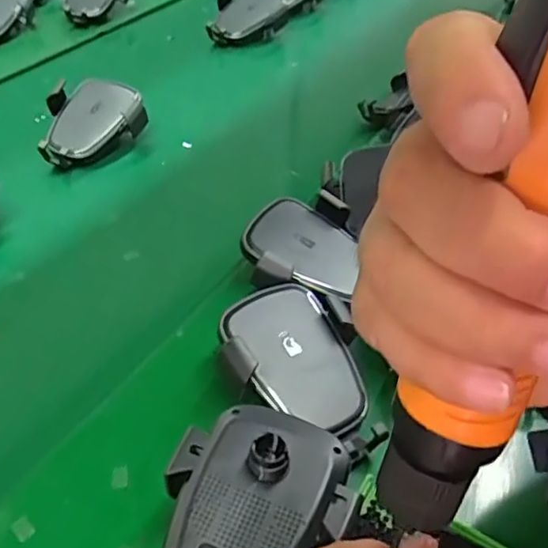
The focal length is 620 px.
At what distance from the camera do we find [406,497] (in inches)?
7.57

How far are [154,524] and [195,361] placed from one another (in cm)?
11.2

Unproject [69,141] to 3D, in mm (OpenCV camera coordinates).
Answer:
(-192, -124, 570)

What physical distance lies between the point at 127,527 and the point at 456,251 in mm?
264

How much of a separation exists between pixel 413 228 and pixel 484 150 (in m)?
0.032

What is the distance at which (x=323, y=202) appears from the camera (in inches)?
18.31

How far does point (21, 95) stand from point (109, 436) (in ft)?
1.447

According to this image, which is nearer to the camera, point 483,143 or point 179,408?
point 483,143

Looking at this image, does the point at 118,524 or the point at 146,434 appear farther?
the point at 146,434

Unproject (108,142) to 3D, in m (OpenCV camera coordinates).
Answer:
(-0.156, -0.124, 0.575)

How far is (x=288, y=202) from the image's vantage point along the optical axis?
475 mm

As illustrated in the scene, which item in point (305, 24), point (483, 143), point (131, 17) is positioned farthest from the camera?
point (305, 24)

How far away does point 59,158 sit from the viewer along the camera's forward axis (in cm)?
55.4

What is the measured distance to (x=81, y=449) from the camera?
0.363 metres

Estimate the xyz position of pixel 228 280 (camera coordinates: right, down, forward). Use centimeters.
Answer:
(-3.3, 0.5, 44.4)

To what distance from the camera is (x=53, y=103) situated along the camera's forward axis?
1.925 feet

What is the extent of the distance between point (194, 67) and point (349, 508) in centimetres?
62.4

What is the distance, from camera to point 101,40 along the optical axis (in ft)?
2.480

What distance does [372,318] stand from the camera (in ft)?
0.555

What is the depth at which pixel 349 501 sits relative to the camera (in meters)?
0.284

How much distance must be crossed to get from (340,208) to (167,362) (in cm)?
17.2

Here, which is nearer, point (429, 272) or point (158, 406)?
point (429, 272)

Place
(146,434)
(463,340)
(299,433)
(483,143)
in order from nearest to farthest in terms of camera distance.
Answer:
(483,143) < (463,340) < (299,433) < (146,434)
